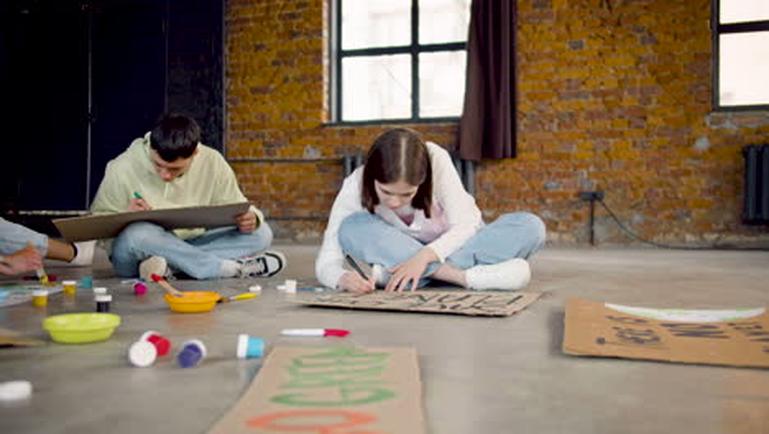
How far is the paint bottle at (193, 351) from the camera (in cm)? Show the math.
Edges: (177, 353), (206, 353)
Actual size parallel to the image plane ≈ 5.0 cm
Apparent size = 206 - 177 = 29 px
Focal length ≈ 640 px
Depth = focal length · actual size / apparent size = 640 · 5.0 / 29 = 110.3 cm
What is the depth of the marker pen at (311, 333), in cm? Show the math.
Edges: (280, 333), (350, 333)
Actual size parallel to the image plane ≈ 14.7 cm
Apparent size = 350 - 280 = 70 px
Depth = focal length · actual size / apparent size = 640 · 14.7 / 70 = 134.4 cm
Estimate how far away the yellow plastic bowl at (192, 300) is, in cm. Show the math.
Edges: (164, 299), (220, 299)
Actual size parallel to the image plane ≈ 14.8 cm
Apparent size = 220 - 164 = 56 px
Depth = focal length · actual size / apparent size = 640 · 14.8 / 56 = 169.1 cm
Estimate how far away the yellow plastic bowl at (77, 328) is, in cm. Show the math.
Edges: (42, 327), (120, 323)
Actual size parallel to the image plane ≈ 15.8 cm
Apparent size = √((120 - 42)² + (327 - 323)²) = 78 px
Depth = focal length · actual size / apparent size = 640 · 15.8 / 78 = 129.6 cm
